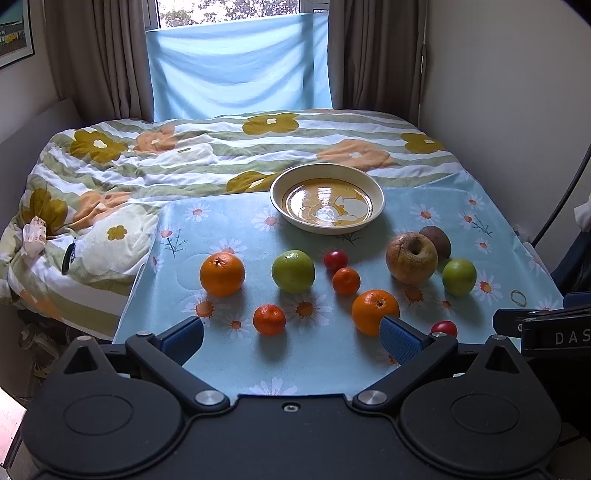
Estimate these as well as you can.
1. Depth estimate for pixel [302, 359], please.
29.9 cm
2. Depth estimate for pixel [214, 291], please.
34.2 cm
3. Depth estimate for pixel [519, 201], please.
76.7 cm
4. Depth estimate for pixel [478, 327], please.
30.7 cm
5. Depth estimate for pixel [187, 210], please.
49.5 cm
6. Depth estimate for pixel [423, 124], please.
137.5 cm
